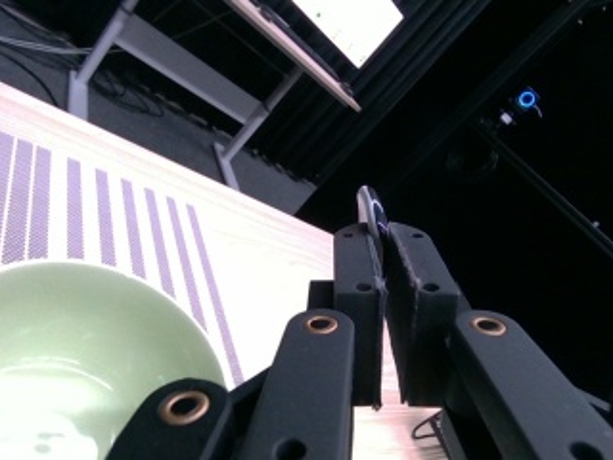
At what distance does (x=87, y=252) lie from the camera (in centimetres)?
31.0

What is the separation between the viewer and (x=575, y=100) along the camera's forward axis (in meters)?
1.433

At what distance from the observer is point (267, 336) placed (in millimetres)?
382

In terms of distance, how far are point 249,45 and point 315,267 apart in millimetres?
1848

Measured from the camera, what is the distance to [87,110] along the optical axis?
5.850ft

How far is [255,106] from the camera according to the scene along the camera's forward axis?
2.179 metres

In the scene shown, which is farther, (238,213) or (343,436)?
(238,213)

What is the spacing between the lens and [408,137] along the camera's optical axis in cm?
171.3

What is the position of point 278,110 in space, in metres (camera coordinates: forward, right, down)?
(2.571, -0.165, -0.733)

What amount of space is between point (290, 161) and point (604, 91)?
185.2cm

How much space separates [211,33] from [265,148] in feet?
2.697

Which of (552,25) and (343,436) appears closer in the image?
(343,436)

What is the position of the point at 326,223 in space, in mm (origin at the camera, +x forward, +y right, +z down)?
(1894, 95, -30)

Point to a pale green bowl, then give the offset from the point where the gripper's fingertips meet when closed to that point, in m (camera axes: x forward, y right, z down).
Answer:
(52, 353), offset (0.104, -0.144, 0.054)

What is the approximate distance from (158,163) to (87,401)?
29.7 cm

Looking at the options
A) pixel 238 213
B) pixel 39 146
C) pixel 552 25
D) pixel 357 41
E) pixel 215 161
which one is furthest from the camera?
pixel 215 161

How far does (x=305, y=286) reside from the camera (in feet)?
1.635

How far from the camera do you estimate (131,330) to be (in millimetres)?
227
